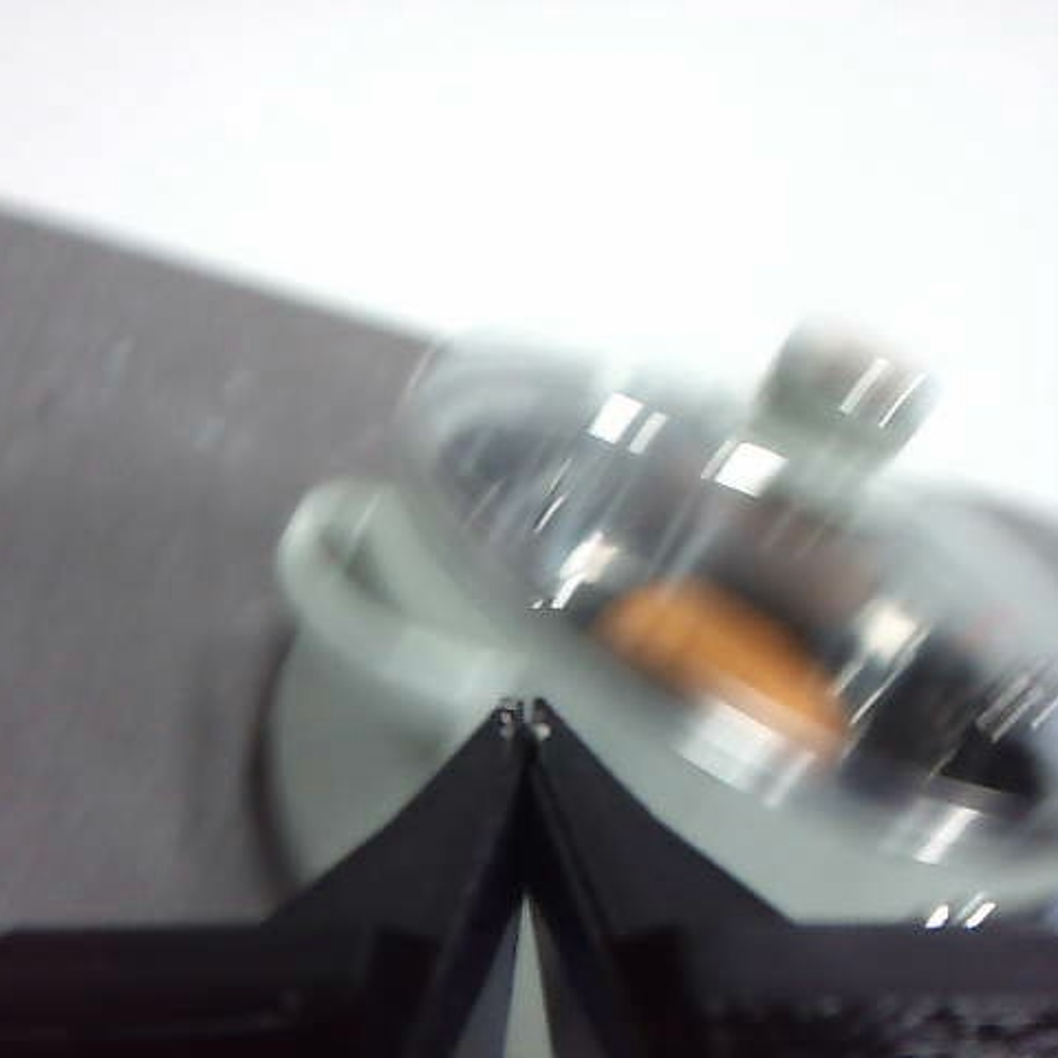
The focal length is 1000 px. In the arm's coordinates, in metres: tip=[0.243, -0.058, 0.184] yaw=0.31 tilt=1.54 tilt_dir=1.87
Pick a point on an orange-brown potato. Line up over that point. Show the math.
Orange-brown potato: pixel (715, 655)
Going straight down, the gripper lands: below the picture
Error right in the picture ≈ 0.097 m
Error up in the picture ≈ 0.189 m
Picture right, in the arm's axes = (cos(yaw), sin(yaw)) = (cos(0.31), sin(0.31)) = (0.952, 0.305)
Picture up, in the arm's axes = (-sin(yaw), cos(yaw)) = (-0.305, 0.952)
Move = error right × picture right + error up × picture up = 0.097 × (0.952, 0.305) + 0.189 × (-0.305, 0.952) = (0.035, 0.210) m
New position = tip + move = (0.243, -0.058) + (0.035, 0.210) = (0.278, 0.152) m
Distance to move = √(0.035² + 0.210²) = 0.213 m
Lined up already (within 0.02 m)? 0.213 ≥ 0.02, so no
